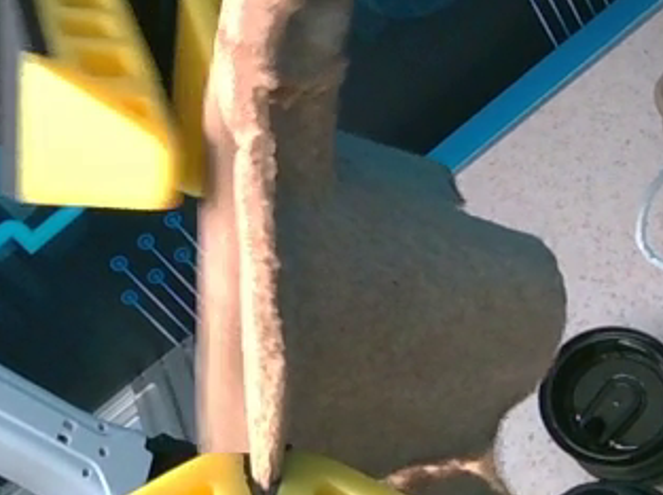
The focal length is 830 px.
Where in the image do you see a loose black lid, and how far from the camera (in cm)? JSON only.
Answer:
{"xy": [623, 405], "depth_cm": 54.7}

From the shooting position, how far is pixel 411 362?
0.341 feet

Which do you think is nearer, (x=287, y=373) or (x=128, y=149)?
(x=287, y=373)

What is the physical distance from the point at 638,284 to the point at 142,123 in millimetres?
571

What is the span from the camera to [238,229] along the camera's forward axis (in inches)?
3.41

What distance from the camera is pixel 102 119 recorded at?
0.155 metres

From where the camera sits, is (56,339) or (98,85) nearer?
(98,85)

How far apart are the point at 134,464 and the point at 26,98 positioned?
0.444 metres

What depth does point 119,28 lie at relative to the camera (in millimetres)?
174

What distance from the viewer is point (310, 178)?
0.093 meters

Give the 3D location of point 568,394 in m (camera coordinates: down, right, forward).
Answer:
(0.095, 0.154, 0.565)

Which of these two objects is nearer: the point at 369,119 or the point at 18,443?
the point at 18,443

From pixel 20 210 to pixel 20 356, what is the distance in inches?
6.70

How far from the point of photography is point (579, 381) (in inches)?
22.38

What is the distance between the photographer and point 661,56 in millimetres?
822

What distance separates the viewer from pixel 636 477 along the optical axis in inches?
20.66

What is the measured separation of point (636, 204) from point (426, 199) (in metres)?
0.650

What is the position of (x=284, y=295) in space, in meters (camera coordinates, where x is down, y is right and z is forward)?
(0.005, -0.005, 0.087)
